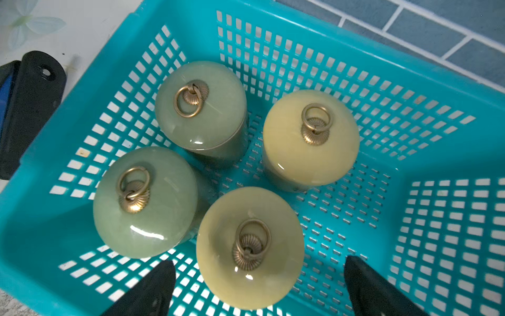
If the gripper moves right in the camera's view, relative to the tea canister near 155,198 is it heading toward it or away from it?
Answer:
away from it
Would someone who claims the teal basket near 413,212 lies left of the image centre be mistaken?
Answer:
yes
